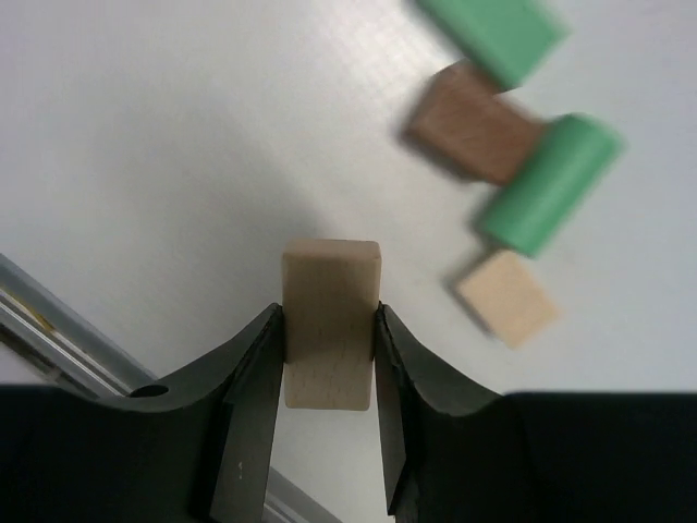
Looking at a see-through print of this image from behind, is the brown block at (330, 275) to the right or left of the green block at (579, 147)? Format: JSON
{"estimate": "right"}
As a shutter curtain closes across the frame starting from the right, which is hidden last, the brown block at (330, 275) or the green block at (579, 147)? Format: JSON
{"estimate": "the brown block"}
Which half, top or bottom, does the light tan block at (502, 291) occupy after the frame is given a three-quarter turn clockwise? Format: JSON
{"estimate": "top"}
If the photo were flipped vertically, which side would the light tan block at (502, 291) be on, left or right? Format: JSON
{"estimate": "right"}
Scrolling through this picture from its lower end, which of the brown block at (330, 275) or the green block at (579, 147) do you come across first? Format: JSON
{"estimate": "the brown block"}
